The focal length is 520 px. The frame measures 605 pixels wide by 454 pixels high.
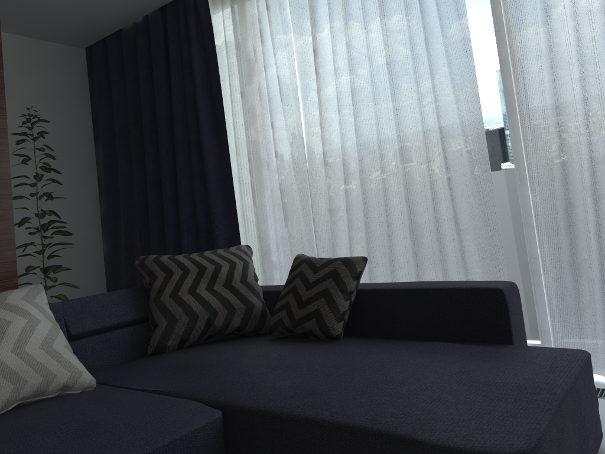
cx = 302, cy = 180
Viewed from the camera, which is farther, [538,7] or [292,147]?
[292,147]

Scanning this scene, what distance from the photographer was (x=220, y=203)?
362 cm

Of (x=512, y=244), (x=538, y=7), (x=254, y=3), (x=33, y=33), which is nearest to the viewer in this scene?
(x=538, y=7)

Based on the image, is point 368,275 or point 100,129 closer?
point 368,275

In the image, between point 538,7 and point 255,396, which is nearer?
point 255,396

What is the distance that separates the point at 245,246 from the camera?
8.97 feet

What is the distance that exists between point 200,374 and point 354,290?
72cm

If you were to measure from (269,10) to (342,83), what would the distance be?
75cm

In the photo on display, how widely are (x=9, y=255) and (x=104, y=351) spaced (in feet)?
3.61

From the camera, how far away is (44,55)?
4.31 metres

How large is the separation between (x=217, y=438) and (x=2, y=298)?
0.95 metres

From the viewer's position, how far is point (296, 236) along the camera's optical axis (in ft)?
10.8

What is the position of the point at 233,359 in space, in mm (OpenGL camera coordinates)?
(-258, -663, -1938)

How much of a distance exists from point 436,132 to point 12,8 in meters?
3.08

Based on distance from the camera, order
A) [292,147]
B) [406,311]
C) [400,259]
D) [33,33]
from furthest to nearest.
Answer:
[33,33] > [292,147] > [400,259] > [406,311]

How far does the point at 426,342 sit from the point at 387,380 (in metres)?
0.44

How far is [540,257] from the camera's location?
2375 mm

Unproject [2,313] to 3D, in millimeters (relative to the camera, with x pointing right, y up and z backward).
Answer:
(-1024, -455, -1782)

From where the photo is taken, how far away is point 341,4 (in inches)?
120

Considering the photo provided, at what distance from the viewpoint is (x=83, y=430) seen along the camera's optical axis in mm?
1441

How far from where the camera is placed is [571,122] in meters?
2.31

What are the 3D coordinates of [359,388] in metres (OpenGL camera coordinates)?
(0.17, -0.60, -1.51)

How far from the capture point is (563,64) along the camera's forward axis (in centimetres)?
232
